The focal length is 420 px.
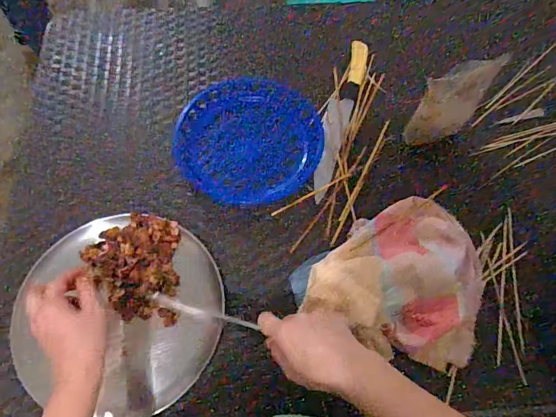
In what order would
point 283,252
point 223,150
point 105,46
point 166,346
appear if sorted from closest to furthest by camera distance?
point 166,346
point 283,252
point 223,150
point 105,46

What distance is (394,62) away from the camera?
728 millimetres

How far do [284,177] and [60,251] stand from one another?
34.1 centimetres

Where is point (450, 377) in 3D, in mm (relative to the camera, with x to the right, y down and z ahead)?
(218, 213, 535)

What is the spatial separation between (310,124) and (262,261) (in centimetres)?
23.8

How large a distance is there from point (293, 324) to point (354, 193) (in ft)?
0.815

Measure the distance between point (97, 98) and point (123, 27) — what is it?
0.155 meters

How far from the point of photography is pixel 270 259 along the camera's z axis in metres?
0.616

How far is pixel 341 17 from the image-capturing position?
30.65 inches

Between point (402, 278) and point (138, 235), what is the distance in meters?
0.366

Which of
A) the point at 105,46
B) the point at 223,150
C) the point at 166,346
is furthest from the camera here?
the point at 105,46

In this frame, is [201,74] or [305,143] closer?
[305,143]

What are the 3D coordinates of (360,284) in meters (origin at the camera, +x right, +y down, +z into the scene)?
(0.100, 0.092, 0.513)

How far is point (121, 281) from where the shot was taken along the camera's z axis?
57.3 centimetres

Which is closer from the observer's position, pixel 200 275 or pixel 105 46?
pixel 200 275

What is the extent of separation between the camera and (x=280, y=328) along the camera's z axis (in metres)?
0.467

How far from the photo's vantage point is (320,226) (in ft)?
2.047

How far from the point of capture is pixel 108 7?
0.784m

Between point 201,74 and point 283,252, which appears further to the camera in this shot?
point 201,74

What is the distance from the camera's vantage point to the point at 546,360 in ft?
1.714

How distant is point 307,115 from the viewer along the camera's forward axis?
697mm

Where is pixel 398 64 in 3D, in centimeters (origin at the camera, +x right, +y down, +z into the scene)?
(20.7, -24.7, 72.5)

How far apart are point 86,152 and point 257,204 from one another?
11.36 inches
